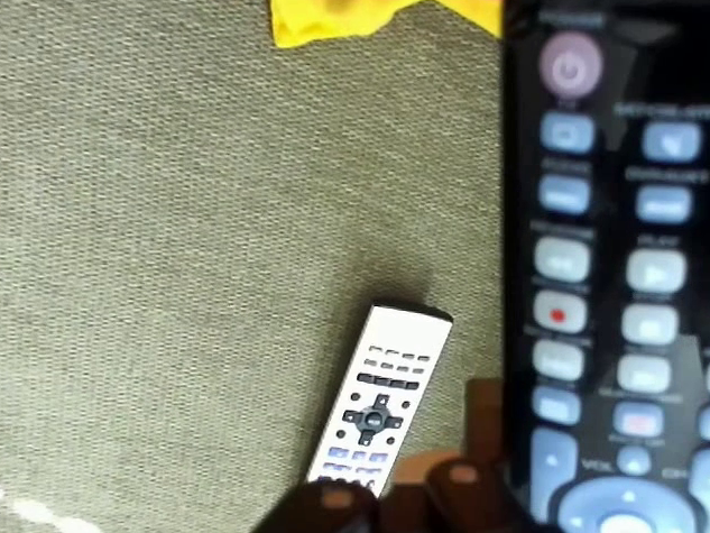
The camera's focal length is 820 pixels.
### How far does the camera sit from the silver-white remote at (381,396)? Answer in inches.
19.5 inches.

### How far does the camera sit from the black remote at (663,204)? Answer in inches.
4.5 inches.

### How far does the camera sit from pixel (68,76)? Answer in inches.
16.6 inches.

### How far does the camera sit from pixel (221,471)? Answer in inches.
20.2 inches.

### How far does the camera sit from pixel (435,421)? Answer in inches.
21.2 inches.

